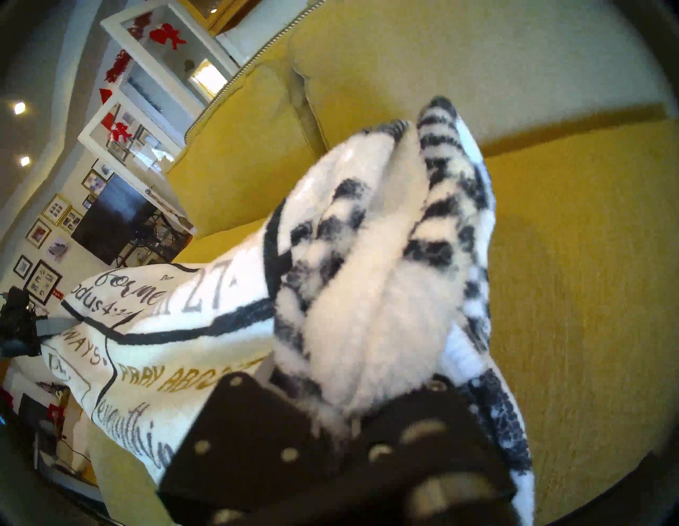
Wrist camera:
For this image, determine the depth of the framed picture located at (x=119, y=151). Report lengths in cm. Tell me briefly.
Looks like 281.3 cm.
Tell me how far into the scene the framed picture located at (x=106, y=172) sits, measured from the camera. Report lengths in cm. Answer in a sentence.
It's about 356.9 cm away.
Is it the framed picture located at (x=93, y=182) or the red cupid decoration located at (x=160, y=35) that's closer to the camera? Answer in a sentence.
It's the red cupid decoration.
